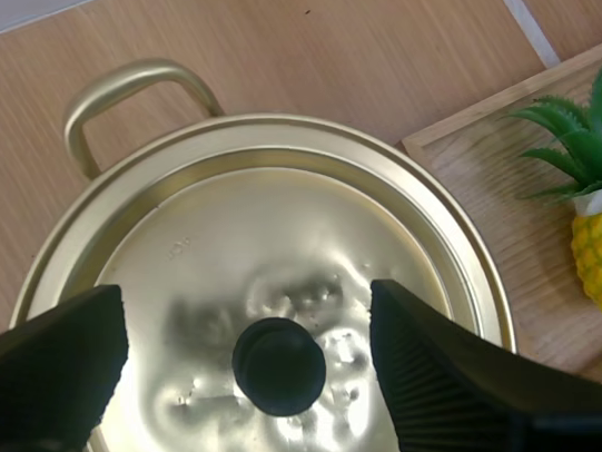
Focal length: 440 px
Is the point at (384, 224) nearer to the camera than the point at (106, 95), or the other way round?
point at (106, 95)

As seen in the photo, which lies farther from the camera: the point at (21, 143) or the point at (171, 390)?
point at (21, 143)

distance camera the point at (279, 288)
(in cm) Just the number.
15.0

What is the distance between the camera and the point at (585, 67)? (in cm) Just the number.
25.7

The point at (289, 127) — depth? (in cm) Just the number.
15.8

